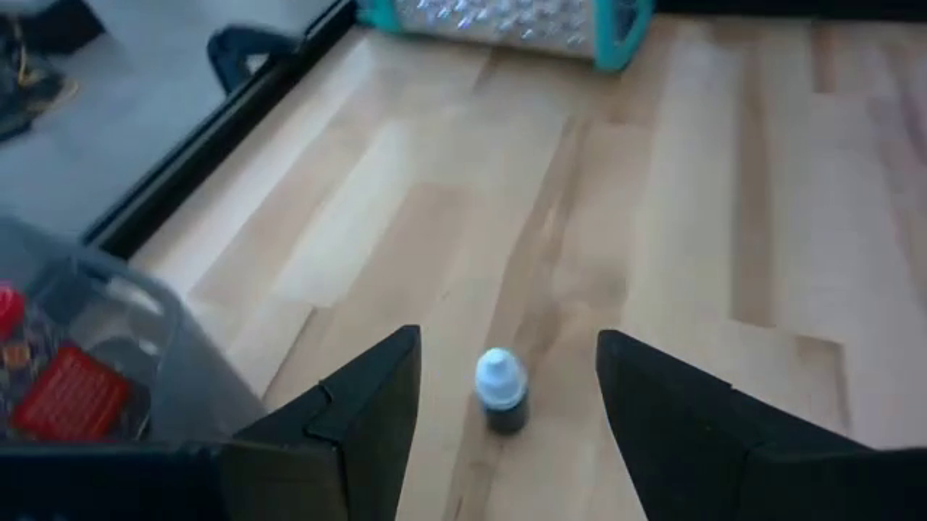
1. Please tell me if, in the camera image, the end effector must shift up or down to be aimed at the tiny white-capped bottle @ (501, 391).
Down.
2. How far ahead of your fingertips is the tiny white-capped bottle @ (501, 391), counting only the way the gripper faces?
1.6 inches.
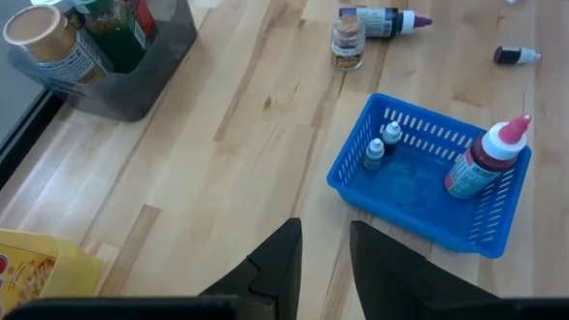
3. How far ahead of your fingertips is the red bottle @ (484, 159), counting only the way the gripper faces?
5.8 inches.
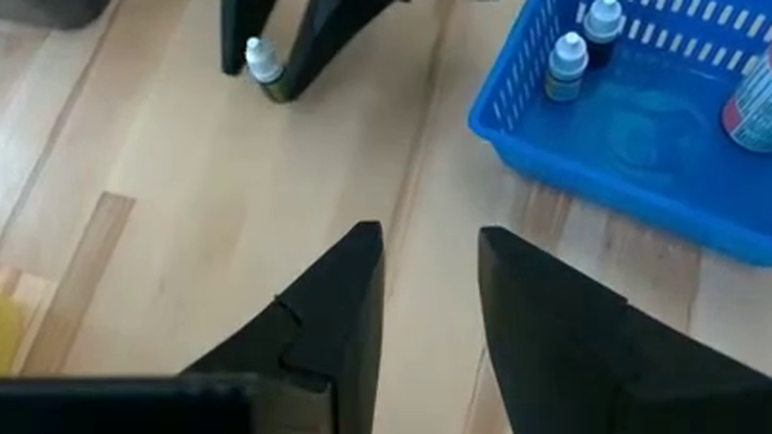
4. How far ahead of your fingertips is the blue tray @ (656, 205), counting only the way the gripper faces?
4.8 inches.
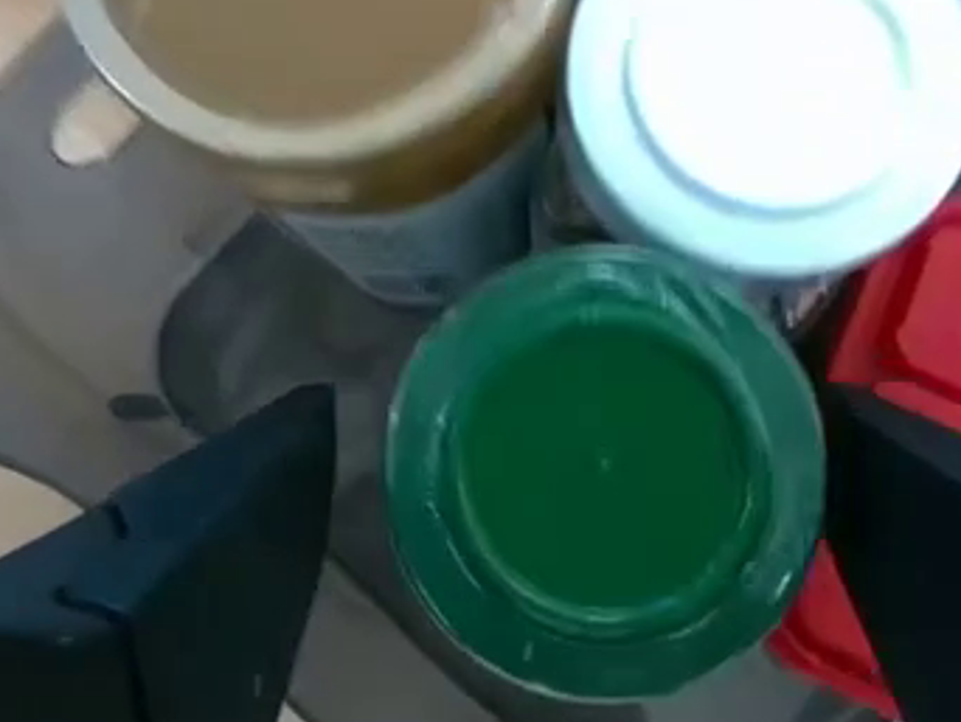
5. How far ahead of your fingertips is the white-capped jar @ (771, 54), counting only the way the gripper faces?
0.2 inches.
